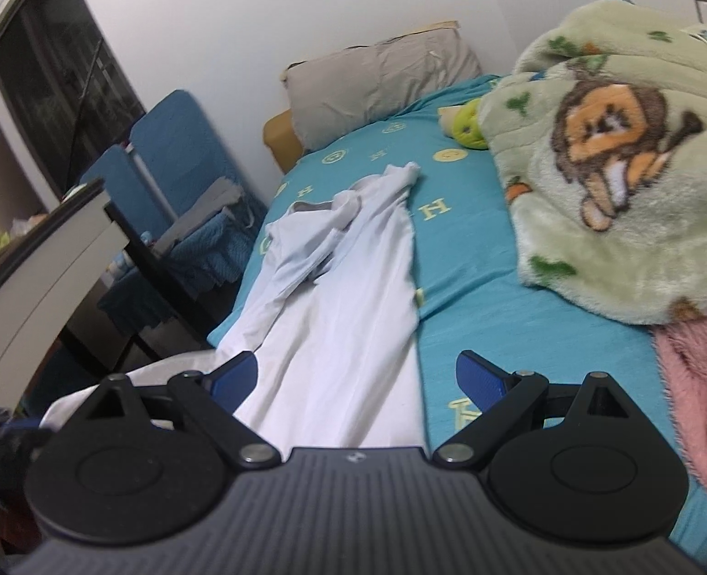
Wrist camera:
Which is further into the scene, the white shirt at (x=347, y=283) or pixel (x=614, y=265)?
The white shirt at (x=347, y=283).
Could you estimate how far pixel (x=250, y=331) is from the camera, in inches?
17.3 inches.
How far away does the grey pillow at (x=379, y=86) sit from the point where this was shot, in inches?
38.0 inches.
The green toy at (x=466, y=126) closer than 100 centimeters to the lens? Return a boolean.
True
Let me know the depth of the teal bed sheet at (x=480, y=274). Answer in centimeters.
34.1 centimeters.
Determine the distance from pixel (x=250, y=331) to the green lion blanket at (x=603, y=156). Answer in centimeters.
46.3 centimeters.
